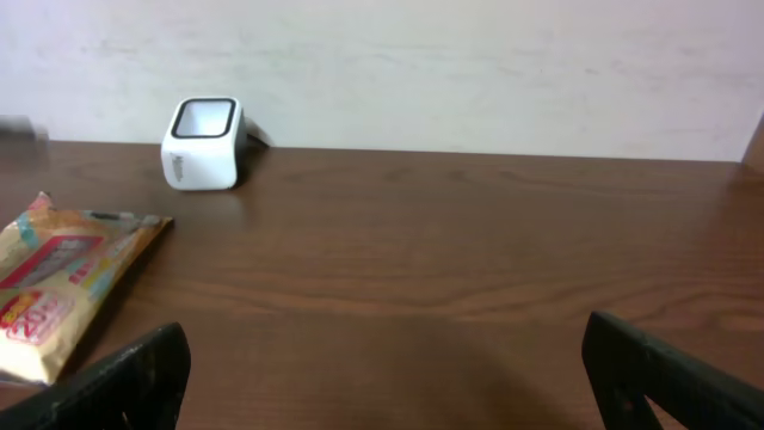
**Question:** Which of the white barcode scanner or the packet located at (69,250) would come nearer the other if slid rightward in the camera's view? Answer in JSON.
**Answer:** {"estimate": "the packet"}

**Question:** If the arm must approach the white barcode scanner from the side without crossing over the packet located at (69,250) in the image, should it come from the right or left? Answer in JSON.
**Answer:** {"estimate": "right"}

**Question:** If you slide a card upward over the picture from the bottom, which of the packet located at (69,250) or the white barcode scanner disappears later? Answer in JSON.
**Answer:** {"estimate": "the white barcode scanner"}

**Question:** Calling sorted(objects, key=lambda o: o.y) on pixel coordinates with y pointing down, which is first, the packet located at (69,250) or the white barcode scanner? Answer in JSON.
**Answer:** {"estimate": "the white barcode scanner"}

